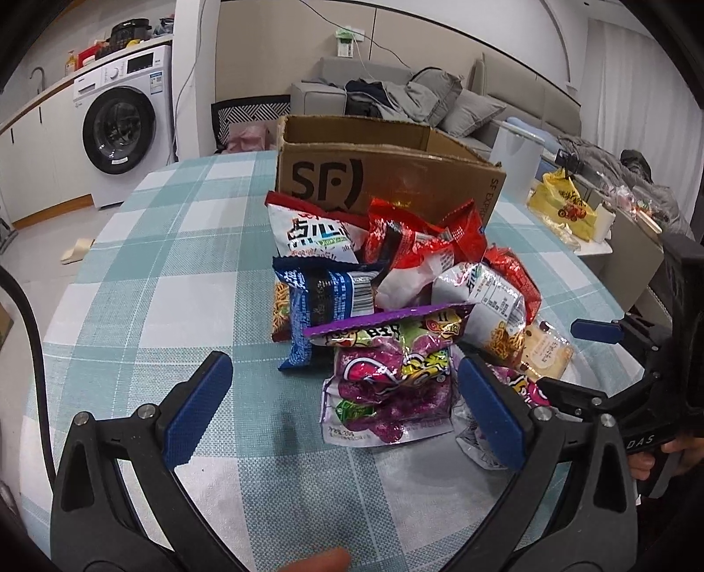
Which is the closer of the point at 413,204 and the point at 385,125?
the point at 413,204

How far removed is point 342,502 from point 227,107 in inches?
77.93

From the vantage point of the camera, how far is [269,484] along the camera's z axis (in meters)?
0.12

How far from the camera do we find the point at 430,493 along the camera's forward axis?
12.0cm

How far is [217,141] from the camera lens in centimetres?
156.1

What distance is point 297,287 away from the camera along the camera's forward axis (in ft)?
0.49

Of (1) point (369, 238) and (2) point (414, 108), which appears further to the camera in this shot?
(2) point (414, 108)

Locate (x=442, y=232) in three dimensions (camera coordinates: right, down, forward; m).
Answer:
(0.088, -0.039, 0.231)

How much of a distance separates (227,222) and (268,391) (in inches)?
8.66

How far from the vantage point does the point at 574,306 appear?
272 millimetres

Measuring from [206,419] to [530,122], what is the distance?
2.82 m

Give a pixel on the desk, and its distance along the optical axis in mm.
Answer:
(176, 264), 240 mm

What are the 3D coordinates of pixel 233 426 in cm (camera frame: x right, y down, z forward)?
(-7.1, 9.5, 14.1)

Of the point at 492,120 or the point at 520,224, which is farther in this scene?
the point at 492,120

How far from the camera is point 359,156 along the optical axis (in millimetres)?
188

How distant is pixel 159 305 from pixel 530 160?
0.88 meters

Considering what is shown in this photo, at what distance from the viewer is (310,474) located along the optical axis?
12.6 centimetres

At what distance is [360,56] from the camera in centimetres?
137.0

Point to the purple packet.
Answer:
(392, 387)
